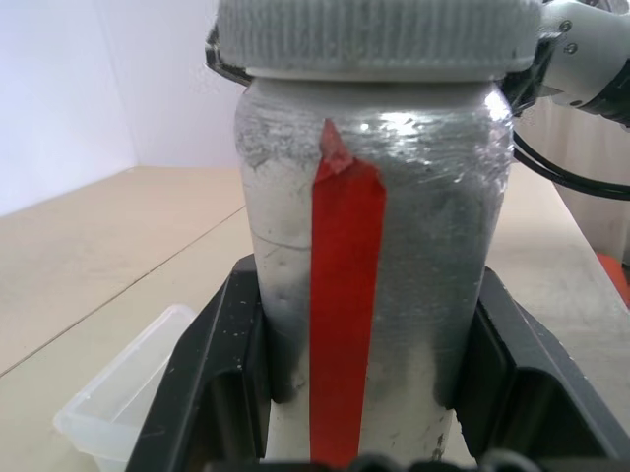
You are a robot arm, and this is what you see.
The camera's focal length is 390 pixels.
Next, the distance between the jar @ x=378, y=297 and the spot at pixel x=409, y=386. In centimetres, please. Digits only. -> 2.1
The spot at pixel x=72, y=270 closer than the jar @ x=378, y=297? -> No
What is the depth value of the spot at pixel x=327, y=350, in centimetres? Digits only. -> 6.5
Let me know the depth of the spot at pixel x=478, y=289. In centimetres, please. Digits only. -> 6.7
Estimate the camera's range to the spot at pixel x=409, y=386. In centimetres, please. Digits only. -> 6.9
